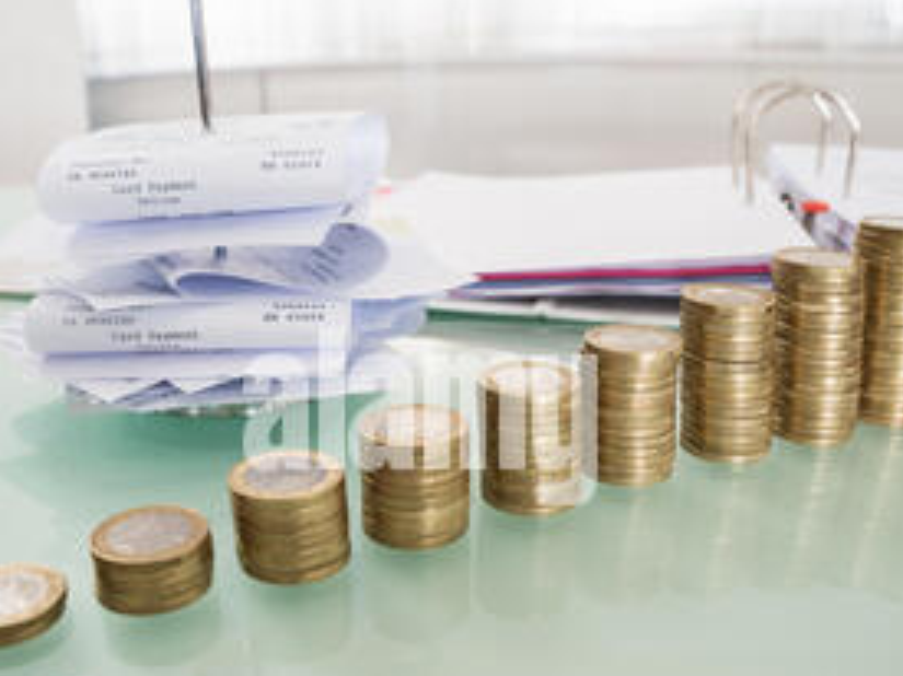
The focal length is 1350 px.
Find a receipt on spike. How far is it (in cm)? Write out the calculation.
Pixel: (211, 169)
Edges: (37, 185), (385, 152)
Size in pixels = √((385 − 37)² + (185 − 152)²) = 350 px
Physical size ≈ 7.6 cm
Distance from the camera = focal length × physical size ÷ size in pixels = 1350 × 7.6 ÷ 350 = 29.3 cm
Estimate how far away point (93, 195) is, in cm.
29.2
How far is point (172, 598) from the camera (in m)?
0.244
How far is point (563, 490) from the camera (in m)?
0.274
